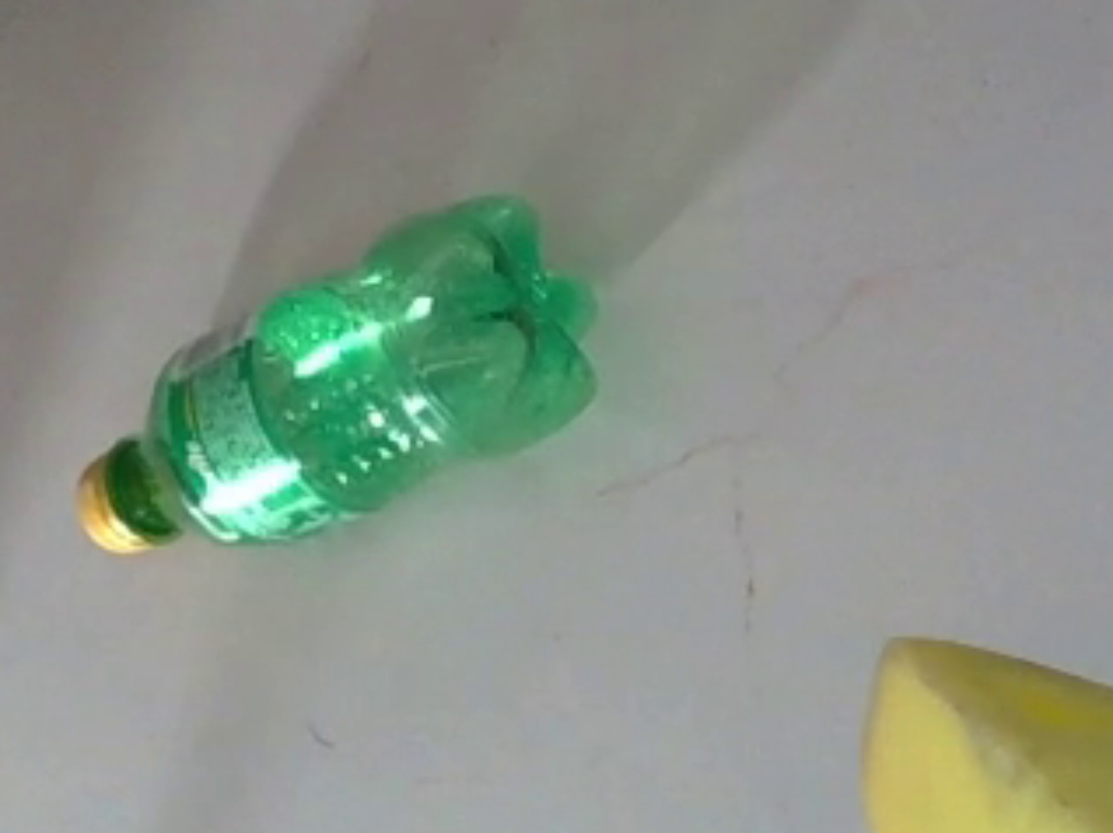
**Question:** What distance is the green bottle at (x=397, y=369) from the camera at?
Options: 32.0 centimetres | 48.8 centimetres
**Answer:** 32.0 centimetres

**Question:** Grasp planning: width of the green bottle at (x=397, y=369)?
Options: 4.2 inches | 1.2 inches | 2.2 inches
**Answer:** 2.2 inches

